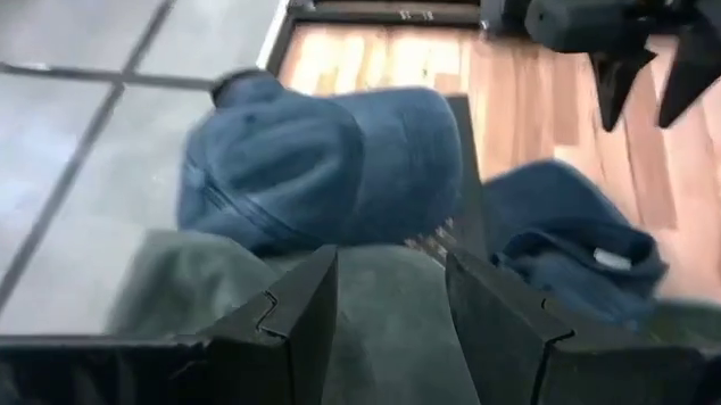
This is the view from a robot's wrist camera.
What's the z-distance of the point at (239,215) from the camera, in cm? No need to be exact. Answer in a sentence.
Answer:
The picture puts the point at (239,215) at a depth of 26 centimeters.
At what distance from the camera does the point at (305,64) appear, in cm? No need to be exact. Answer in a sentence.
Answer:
The z-distance from the camera to the point at (305,64) is 60 centimeters.
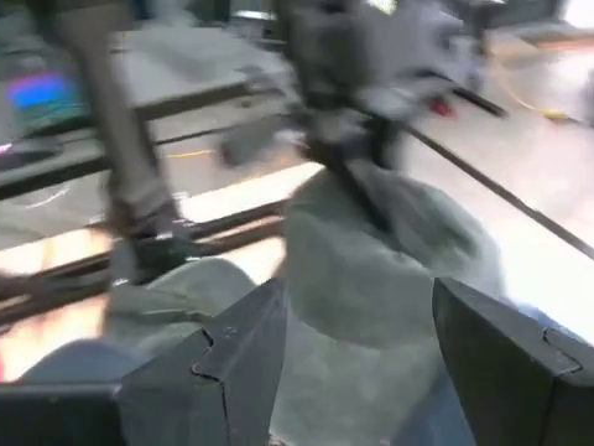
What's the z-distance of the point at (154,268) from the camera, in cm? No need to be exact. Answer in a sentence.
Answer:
The picture puts the point at (154,268) at a depth of 62 centimeters.
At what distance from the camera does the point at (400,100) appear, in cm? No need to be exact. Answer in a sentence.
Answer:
The z-distance from the camera to the point at (400,100) is 25 centimeters.
